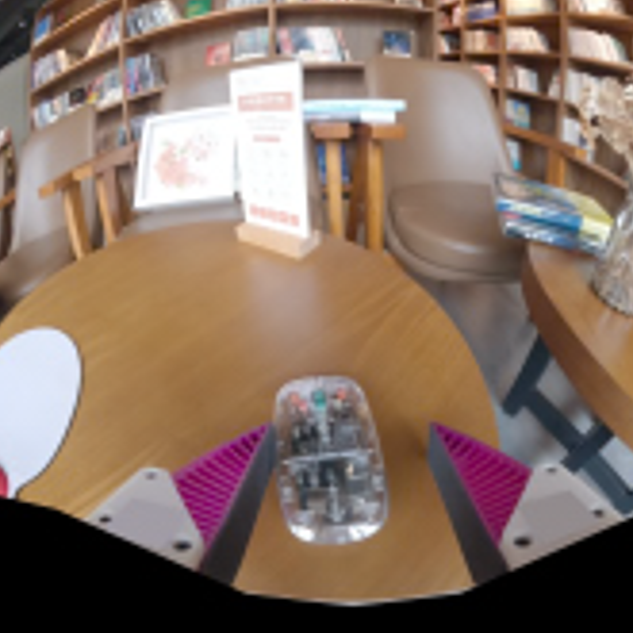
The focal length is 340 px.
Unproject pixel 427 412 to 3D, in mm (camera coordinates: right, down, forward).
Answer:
(76, 68, 218)

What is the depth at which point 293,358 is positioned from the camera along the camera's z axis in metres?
0.27

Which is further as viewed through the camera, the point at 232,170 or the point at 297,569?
the point at 232,170

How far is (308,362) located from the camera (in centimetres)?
26.1

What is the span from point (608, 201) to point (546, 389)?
162.9cm

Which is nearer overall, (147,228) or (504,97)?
(147,228)

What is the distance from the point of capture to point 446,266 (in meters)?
0.64

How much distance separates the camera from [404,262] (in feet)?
2.39

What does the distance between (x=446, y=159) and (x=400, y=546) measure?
1013mm

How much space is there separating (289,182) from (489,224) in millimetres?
530

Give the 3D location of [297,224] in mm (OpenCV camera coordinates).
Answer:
(-23, -105, 377)

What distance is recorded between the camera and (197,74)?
0.79 m

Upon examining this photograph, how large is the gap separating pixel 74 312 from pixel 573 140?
2.58 metres

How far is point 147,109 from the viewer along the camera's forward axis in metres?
1.64

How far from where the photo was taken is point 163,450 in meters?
0.20

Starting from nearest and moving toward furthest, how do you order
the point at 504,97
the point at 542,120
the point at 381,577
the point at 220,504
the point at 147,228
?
1. the point at 220,504
2. the point at 381,577
3. the point at 147,228
4. the point at 542,120
5. the point at 504,97

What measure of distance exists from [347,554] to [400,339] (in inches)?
7.00

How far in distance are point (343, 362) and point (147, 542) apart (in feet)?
0.69

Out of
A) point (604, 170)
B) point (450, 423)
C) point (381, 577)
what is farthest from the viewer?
point (604, 170)

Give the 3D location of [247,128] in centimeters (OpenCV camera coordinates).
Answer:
(-8.5, -21.3, 33.6)

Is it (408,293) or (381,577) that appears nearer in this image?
(381,577)

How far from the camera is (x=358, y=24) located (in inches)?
55.25

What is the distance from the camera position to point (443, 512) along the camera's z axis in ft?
0.53
